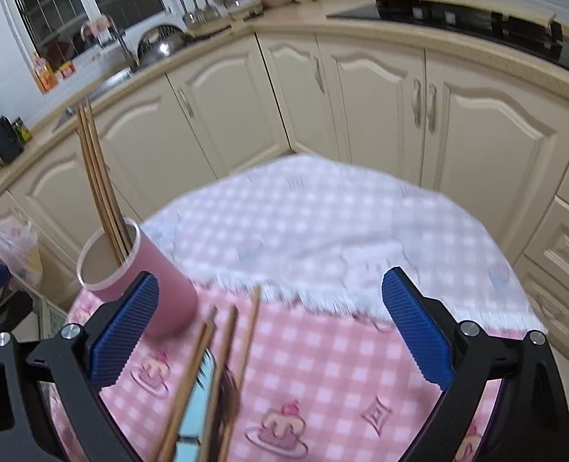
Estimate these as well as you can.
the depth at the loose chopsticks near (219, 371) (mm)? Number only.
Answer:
236
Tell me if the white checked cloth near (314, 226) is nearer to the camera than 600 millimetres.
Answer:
yes
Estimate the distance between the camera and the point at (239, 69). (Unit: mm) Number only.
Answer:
1066
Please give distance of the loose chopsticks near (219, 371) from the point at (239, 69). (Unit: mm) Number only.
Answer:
1185
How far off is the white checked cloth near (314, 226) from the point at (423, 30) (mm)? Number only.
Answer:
564
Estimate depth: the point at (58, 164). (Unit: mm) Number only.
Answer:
838
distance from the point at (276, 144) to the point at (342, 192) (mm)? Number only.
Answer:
1174
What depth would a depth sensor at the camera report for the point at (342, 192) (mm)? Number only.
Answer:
340
